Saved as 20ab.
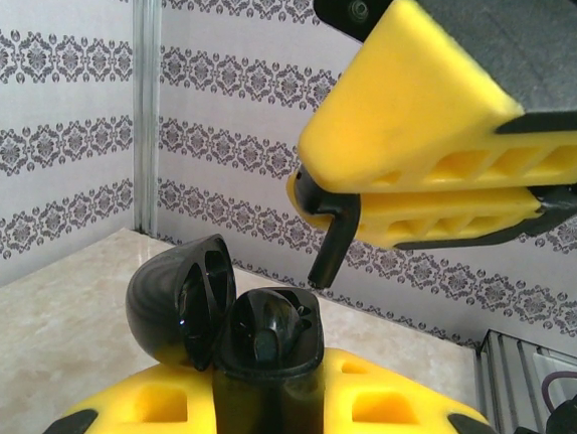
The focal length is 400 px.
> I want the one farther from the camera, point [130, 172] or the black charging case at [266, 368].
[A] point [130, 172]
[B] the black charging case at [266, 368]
A
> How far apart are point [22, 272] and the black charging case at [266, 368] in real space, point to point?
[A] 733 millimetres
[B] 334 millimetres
A
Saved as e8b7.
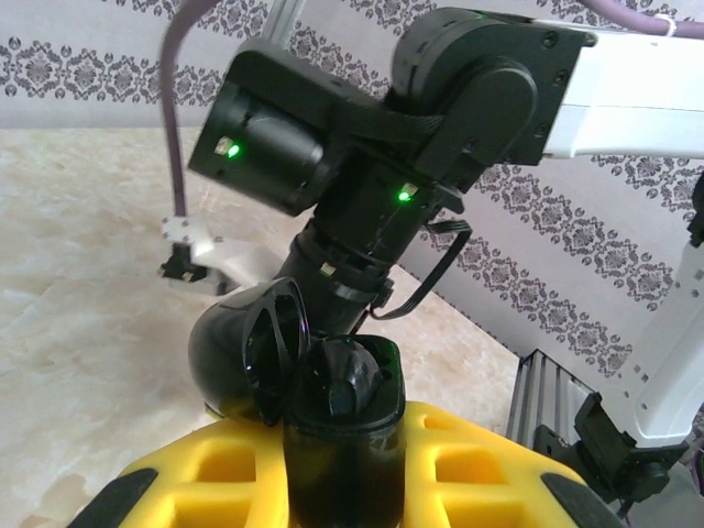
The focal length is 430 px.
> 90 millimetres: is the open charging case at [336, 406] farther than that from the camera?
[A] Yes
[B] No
B
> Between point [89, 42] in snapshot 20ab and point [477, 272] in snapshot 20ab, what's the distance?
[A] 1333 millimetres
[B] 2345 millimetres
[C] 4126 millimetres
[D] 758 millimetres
D
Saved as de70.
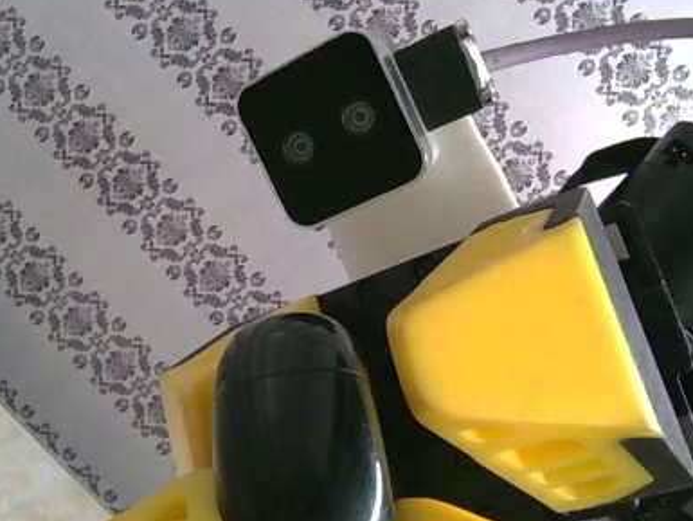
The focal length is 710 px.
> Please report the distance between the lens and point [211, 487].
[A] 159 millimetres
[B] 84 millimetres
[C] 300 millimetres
B
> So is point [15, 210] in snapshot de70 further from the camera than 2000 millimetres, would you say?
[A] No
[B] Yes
A
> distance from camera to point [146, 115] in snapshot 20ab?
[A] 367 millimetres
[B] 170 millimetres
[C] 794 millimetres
C
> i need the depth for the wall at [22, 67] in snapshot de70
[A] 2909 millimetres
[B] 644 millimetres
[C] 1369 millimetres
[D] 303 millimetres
B
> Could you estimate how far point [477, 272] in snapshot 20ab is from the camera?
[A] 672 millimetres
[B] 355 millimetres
A
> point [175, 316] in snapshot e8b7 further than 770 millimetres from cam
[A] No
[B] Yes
A
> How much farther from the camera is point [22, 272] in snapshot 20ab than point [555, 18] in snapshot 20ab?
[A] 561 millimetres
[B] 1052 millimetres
A
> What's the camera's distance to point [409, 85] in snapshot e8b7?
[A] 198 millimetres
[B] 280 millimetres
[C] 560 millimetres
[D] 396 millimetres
A
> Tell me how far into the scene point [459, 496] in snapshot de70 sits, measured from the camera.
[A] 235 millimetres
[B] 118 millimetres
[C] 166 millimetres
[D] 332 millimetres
C
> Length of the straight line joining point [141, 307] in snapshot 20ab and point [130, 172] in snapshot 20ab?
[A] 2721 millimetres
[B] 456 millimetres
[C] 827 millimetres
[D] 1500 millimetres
C
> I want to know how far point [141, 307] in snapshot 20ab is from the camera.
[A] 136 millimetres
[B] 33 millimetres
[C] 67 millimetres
C
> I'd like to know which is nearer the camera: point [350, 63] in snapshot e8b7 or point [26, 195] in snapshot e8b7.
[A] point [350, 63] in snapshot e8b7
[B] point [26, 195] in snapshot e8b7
B
